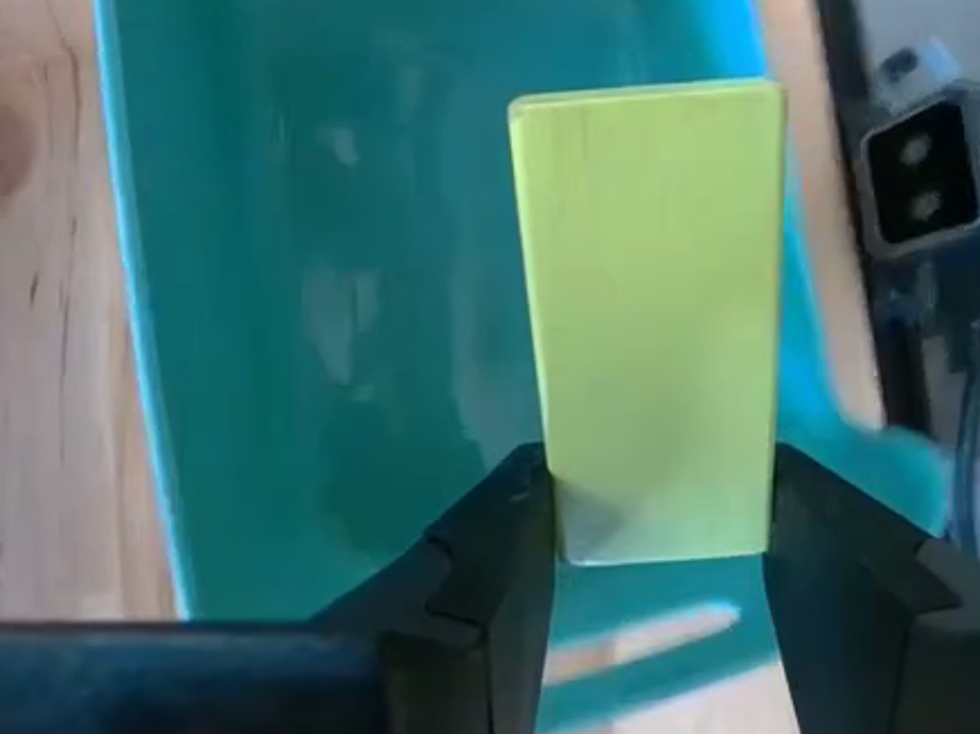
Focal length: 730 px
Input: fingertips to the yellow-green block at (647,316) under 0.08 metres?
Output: Yes.
